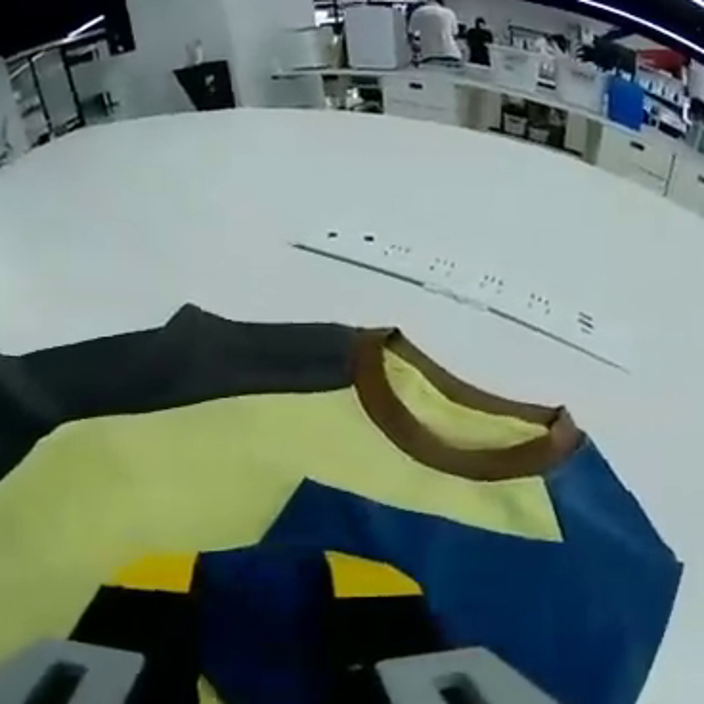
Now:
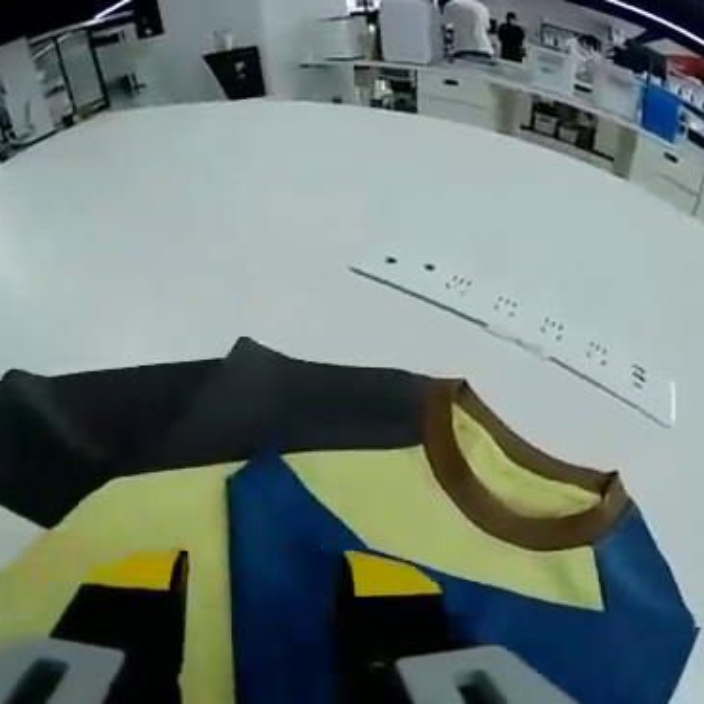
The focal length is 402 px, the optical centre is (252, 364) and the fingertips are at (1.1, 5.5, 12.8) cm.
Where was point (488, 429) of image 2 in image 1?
[421, 370]
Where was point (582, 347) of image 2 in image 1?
[523, 298]
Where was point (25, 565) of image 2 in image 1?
out of view
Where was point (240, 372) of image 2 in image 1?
[181, 333]
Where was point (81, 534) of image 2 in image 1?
[30, 481]
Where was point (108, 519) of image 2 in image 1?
[54, 464]
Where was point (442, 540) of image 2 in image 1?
[378, 472]
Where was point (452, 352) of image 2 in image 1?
[387, 308]
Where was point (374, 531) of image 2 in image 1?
[310, 466]
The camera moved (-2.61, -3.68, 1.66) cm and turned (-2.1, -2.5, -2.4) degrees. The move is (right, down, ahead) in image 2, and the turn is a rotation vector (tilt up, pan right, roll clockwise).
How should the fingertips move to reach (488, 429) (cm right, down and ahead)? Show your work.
In image 1: (421, 370)
Lens distortion: too large to triangulate
Depth ≈ 19.7 cm
Right of the camera ≈ 13.3 cm
Down from the camera ≈ 3.7 cm
Offset = (right, down, depth) - fingertips = (13.3, 3.7, 19.7) - (1.1, 5.5, 12.8) = (12.2, -1.8, 6.9) cm
Is that point where the fingertips would close? no
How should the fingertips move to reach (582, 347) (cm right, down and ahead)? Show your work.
In image 1: (523, 298)
Lens distortion: too large to triangulate
Depth ≈ 22.8 cm
Right of the camera ≈ 24.9 cm
Down from the camera ≈ -1.3 cm
Offset = (right, down, depth) - fingertips = (24.9, -1.3, 22.8) - (1.1, 5.5, 12.8) = (23.8, -6.8, 10.0) cm
Is that point where the fingertips would close? no
